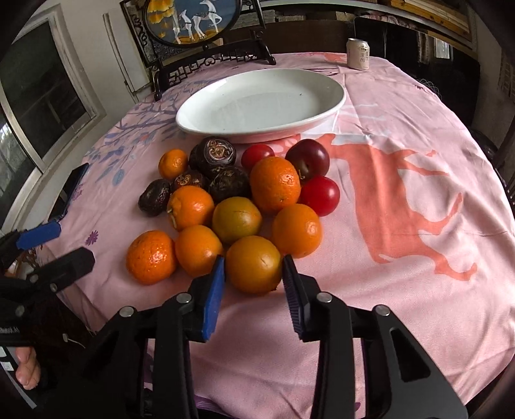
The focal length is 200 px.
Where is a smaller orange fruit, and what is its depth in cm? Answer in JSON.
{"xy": [295, 227], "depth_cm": 12.1}
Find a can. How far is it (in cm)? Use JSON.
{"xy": [358, 60], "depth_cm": 35.3}
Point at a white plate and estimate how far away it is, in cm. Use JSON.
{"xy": [260, 105], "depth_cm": 28.0}
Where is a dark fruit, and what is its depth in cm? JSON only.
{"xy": [153, 201], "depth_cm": 17.9}
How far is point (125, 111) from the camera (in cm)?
113.3
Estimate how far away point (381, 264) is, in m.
0.116
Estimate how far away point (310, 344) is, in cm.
9.3
